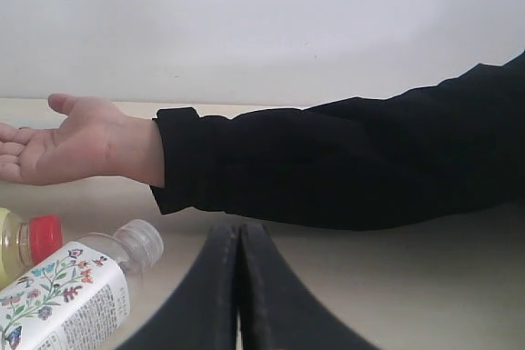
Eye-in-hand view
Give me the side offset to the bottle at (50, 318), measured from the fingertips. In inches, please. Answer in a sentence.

In the left-right direction, the bottle at (50, 318) is displaced from the claw by 4.0 in left.

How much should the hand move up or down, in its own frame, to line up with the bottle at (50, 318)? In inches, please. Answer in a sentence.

The up/down offset of the bottle at (50, 318) from the tool axis, in the gripper's own frame, is 4.4 in down.

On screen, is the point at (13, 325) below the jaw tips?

Yes.

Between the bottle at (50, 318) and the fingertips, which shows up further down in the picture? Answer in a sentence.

In the picture, the bottle at (50, 318) appears further down.

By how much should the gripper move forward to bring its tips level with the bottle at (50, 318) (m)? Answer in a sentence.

In the gripper's forward direction, the gap from the tips to the bottle at (50, 318) measures 0.100 m.

